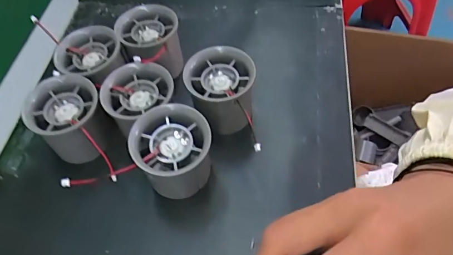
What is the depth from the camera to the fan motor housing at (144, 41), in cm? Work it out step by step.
Edges: (172, 9), (172, 76)
Real size across the view ≈ 6.3 cm
Size in the image = 76 - 9 = 67 px
Focal length ≈ 370 px
Depth = focal length * real size / size in the image = 370 * 6.3 / 67 = 34.8 cm
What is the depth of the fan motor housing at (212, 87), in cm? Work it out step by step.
Edges: (220, 45), (220, 134)
Real size across the view ≈ 7.4 cm
Size in the image = 134 - 45 = 89 px
Depth = focal length * real size / size in the image = 370 * 7.4 / 89 = 30.8 cm
